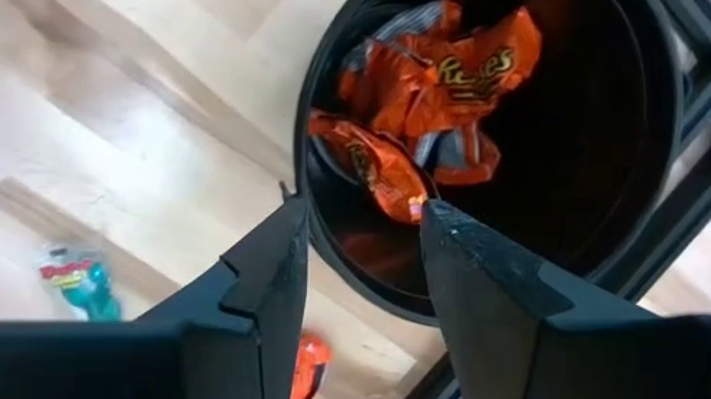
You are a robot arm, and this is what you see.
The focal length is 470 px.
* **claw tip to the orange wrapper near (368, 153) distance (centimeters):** 12
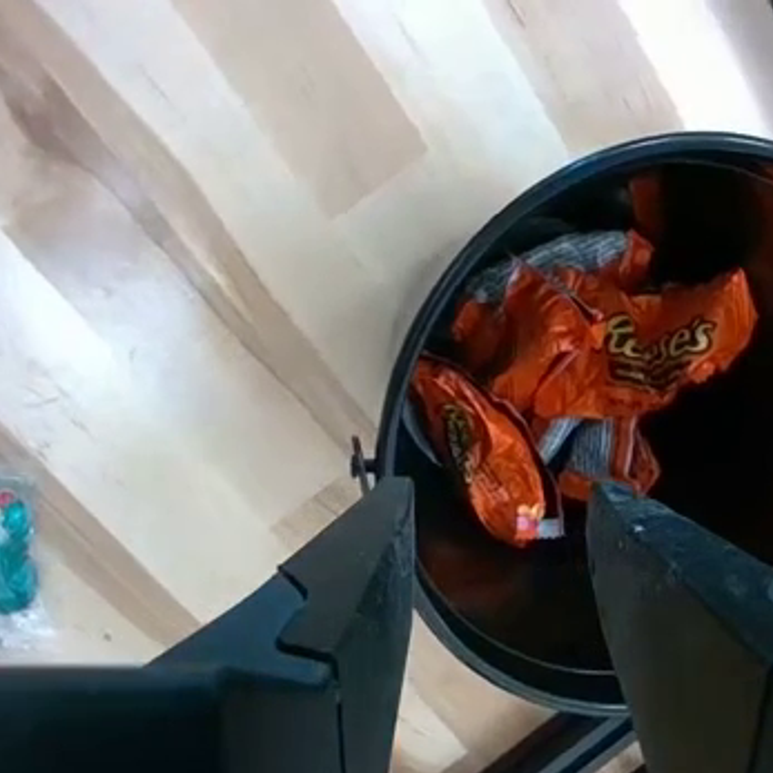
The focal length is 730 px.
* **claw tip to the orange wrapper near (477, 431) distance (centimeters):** 13
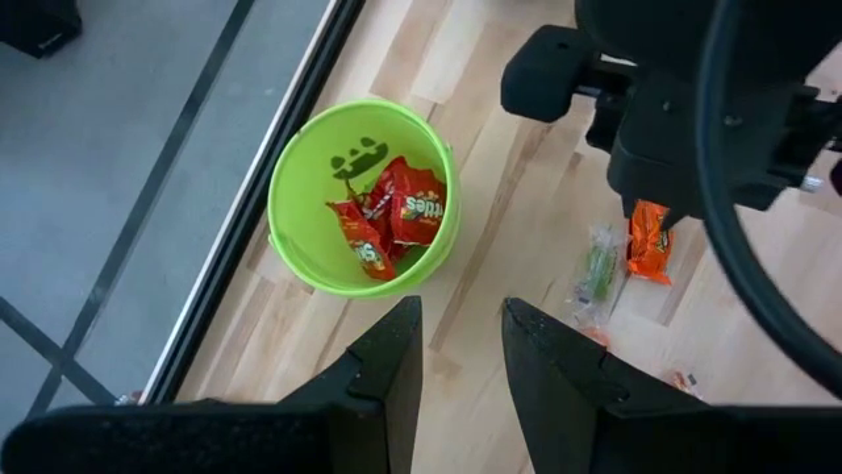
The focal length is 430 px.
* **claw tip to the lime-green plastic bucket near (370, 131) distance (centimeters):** 28
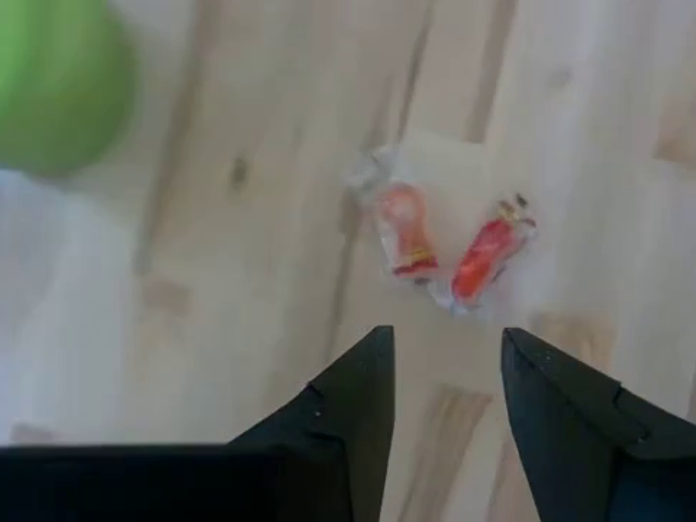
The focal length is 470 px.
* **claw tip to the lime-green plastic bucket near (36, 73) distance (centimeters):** 20
